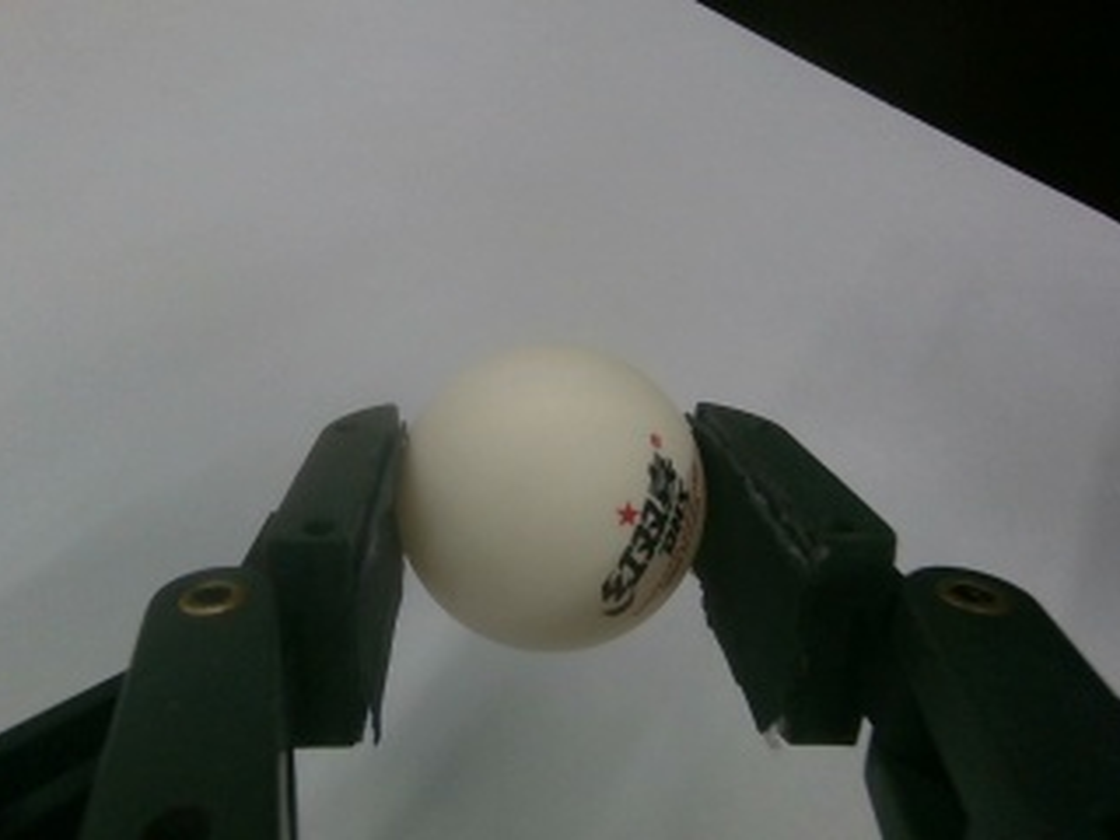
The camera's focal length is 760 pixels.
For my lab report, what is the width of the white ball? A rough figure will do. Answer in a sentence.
The white ball has a width of 32 mm.

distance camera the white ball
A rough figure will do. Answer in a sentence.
By my estimate, the white ball is 71 mm from the camera.

